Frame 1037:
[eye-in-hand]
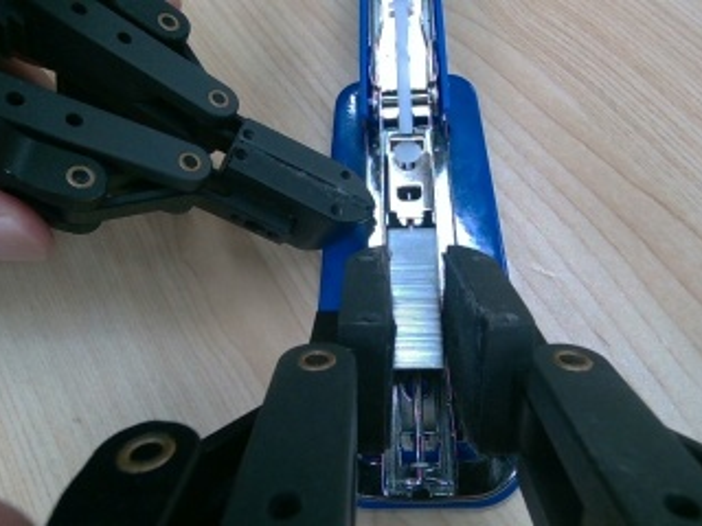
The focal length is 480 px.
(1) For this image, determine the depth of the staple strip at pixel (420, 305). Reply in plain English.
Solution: Approximately 94 millimeters.
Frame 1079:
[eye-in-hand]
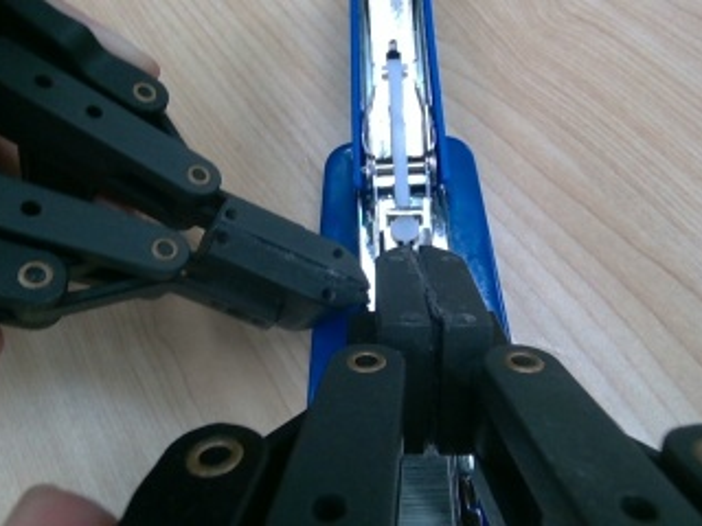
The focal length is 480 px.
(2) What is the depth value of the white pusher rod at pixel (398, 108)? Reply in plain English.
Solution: Depth: 132 millimeters.
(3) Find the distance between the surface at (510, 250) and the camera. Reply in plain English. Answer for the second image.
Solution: Its depth is about 147 millimeters.
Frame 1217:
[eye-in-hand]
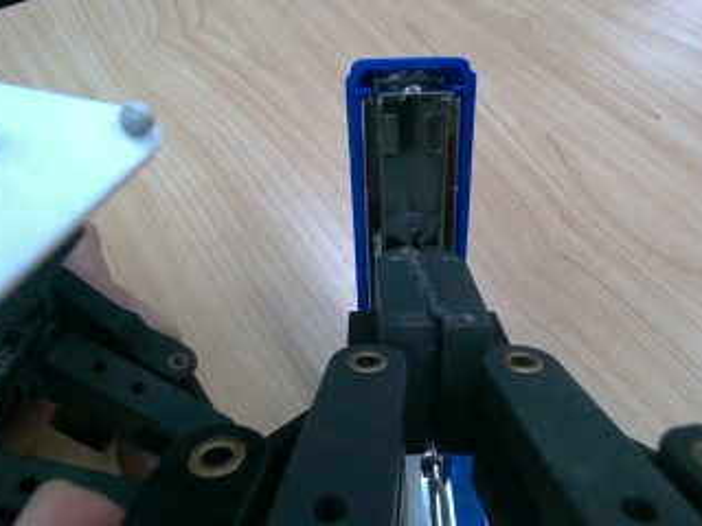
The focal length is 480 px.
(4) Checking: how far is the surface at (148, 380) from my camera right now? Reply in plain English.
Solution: 121 millimeters from the camera.
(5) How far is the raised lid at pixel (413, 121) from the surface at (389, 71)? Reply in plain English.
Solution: Around 11 millimeters, point to point.
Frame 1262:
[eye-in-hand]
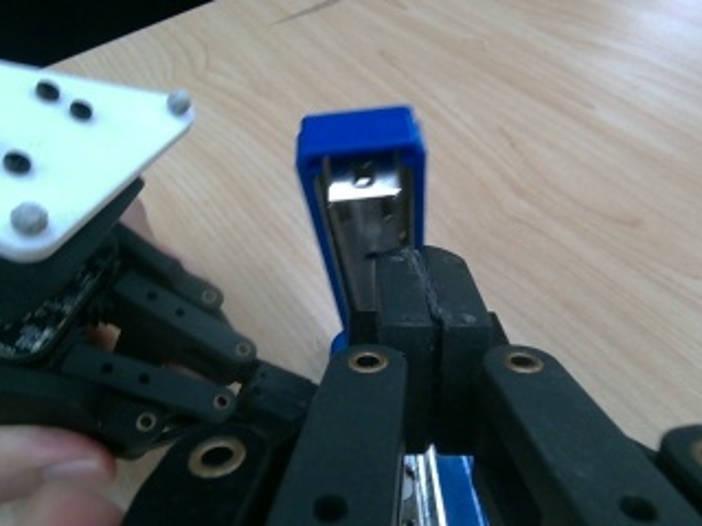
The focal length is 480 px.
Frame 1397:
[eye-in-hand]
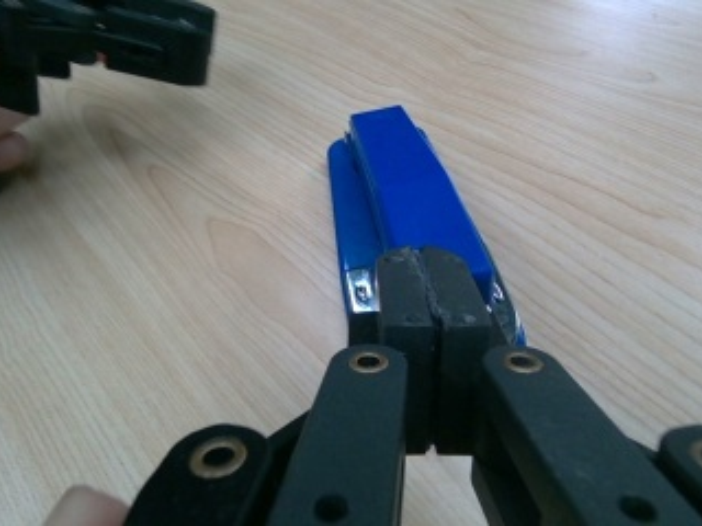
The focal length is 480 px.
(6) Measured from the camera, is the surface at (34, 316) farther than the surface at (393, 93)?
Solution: No.
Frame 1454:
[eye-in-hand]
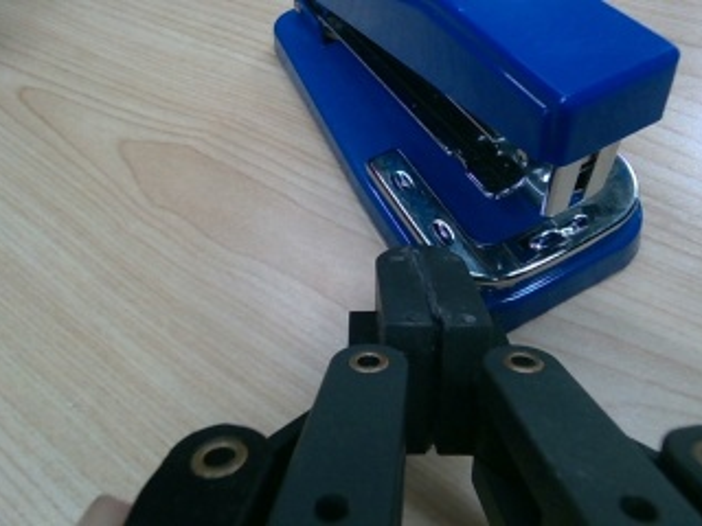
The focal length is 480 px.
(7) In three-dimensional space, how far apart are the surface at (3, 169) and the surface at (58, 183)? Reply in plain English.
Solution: Somewhere around 24 millimeters.
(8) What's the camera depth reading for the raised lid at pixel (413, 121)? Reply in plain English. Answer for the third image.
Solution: Roughly 99 millimeters from the viewpoint.
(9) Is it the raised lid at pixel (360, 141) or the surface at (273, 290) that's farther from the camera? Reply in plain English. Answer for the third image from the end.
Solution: My answer is the surface at (273, 290).
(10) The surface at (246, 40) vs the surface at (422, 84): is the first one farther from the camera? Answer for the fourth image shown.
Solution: Yes.
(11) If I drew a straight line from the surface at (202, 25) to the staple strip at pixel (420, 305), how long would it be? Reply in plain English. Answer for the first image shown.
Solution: My estimate is 163 millimeters.
